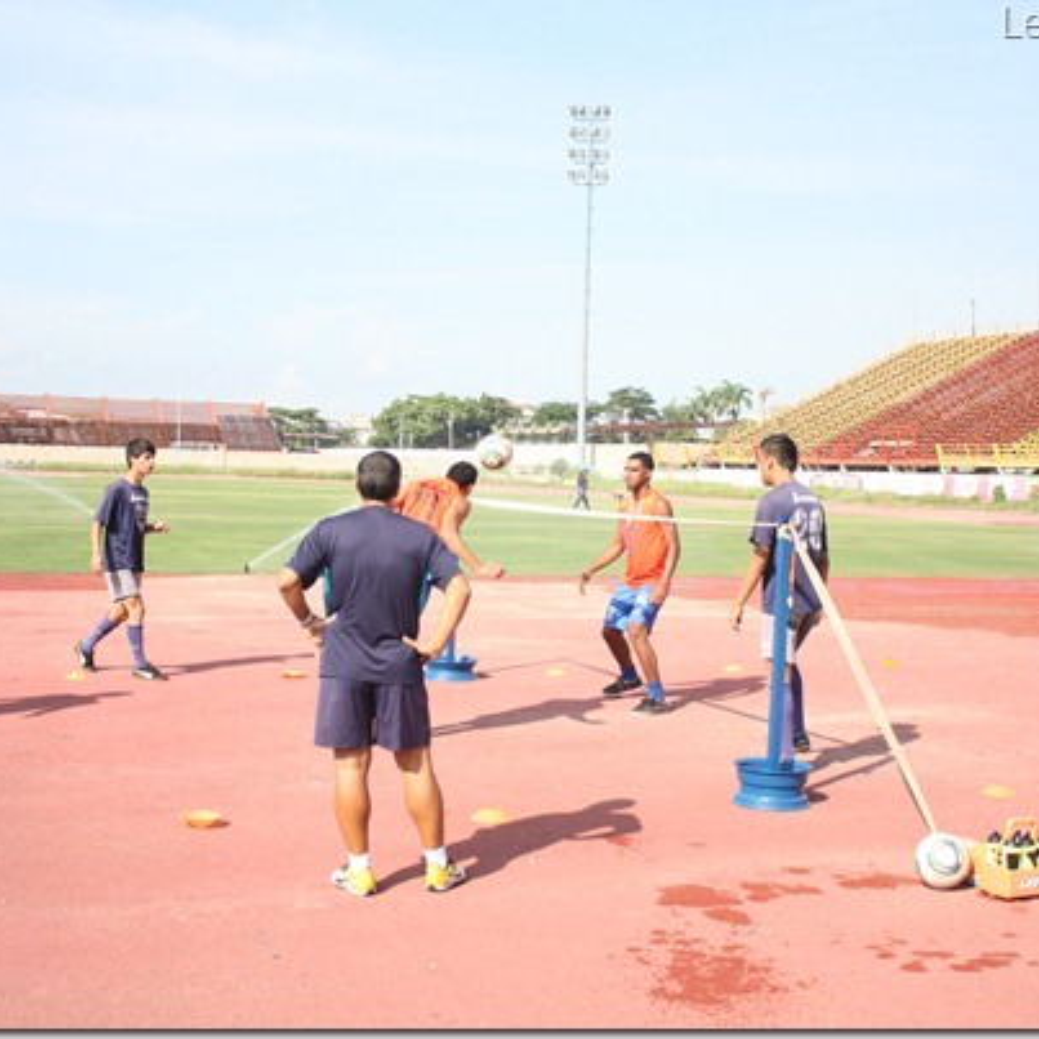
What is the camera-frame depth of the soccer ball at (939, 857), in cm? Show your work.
Edges: (913, 861), (972, 861)
Physical size parallel to the image plane: about 27.0 cm
Size in the image = 972 - 913 = 59 px
Focal length: about 1440 px
Depth = focal length * physical size / size in the image = 1440 * 27.0 / 59 = 659.0 cm
